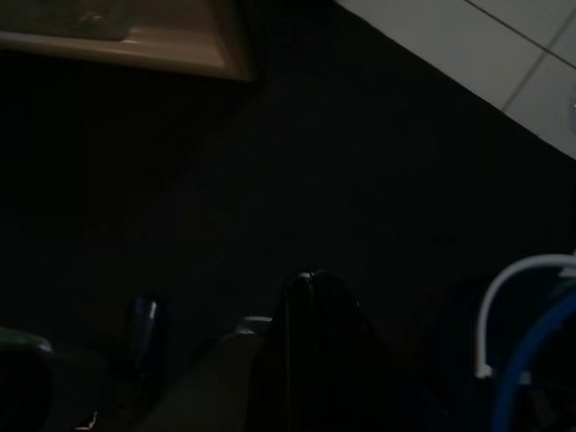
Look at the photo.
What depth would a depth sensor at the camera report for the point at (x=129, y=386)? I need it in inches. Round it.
About 24 inches
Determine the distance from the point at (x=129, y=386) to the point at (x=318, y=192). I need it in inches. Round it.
About 16 inches
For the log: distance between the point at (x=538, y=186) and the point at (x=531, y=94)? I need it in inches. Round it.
About 6 inches
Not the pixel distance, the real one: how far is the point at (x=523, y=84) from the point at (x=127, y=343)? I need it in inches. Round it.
About 29 inches
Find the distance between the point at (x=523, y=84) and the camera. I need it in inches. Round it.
About 25 inches
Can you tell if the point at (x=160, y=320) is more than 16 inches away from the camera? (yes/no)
Yes
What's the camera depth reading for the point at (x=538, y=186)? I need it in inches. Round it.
About 25 inches
